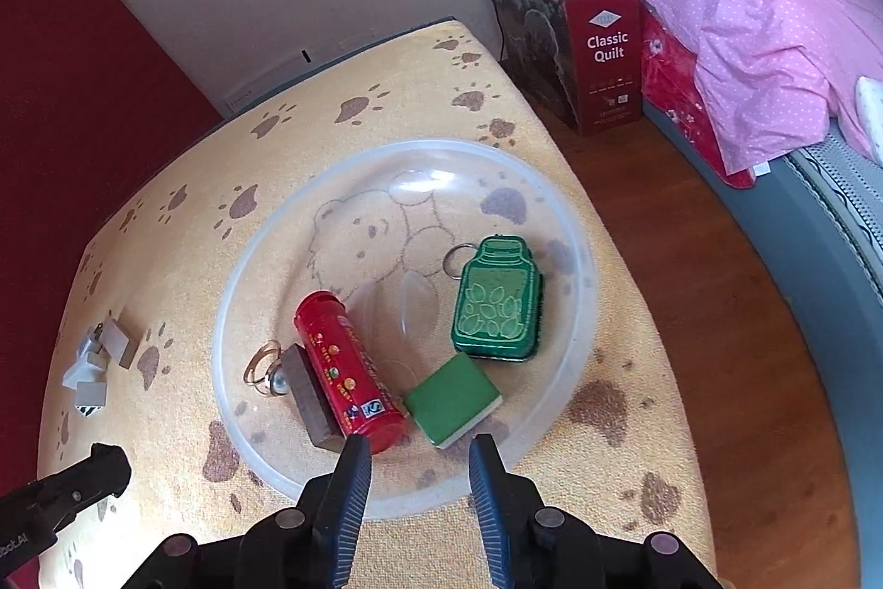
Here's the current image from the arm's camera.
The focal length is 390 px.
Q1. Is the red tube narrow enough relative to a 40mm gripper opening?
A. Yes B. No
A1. A.

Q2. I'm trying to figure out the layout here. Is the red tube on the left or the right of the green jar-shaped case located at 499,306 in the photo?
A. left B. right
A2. A.

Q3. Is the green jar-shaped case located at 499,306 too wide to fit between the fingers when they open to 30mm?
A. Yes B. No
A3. A.

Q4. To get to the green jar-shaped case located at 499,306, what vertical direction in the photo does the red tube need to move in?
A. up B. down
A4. A.

